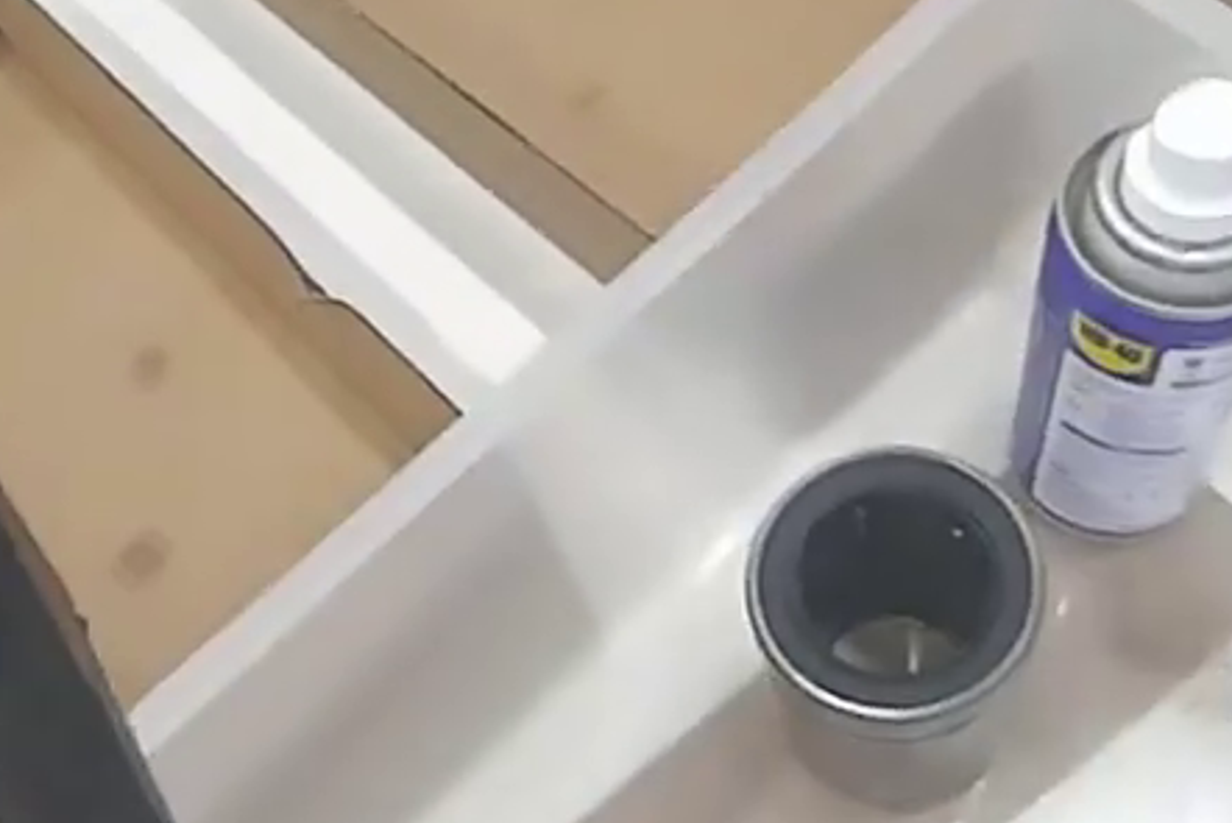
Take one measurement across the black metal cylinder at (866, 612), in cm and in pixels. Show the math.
Real size ~ 4.9 cm
Edges: (748, 565), (1015, 672)
Size in the image = sqrt((1015 - 748)**2 + (672 - 565)**2) = 288 px
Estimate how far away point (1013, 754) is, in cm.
28.6
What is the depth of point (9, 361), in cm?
37.1
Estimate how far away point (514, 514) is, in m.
0.25
